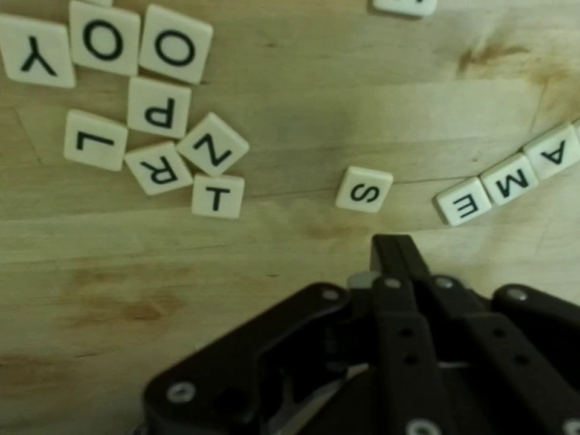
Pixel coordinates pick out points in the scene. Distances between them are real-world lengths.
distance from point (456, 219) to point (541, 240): 5.2 cm.
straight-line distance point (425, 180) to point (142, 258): 12.5 cm.
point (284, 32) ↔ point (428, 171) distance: 7.8 cm.
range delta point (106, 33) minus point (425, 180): -4.7 cm.
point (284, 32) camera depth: 13.7 cm.
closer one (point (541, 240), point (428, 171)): Point (428, 171).
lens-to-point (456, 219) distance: 18.6 cm.
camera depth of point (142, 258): 19.6 cm.
